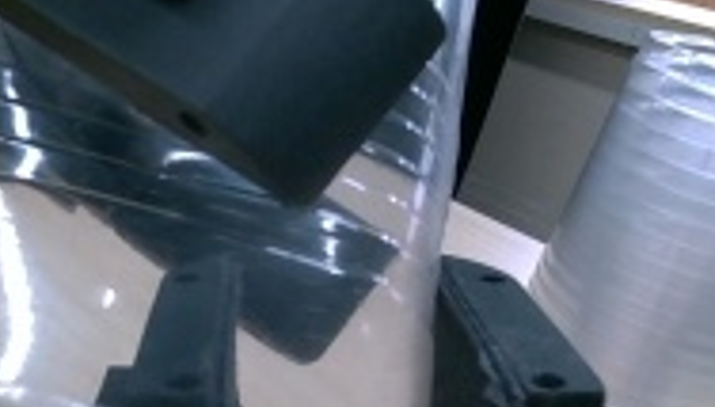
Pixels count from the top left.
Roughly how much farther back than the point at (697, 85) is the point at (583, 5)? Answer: Around 156.3 cm
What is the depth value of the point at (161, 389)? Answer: Around 6.4 cm
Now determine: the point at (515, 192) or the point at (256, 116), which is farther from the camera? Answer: The point at (515, 192)
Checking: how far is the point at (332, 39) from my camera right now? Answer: Around 6.1 cm
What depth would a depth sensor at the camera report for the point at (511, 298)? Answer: Around 9.8 cm
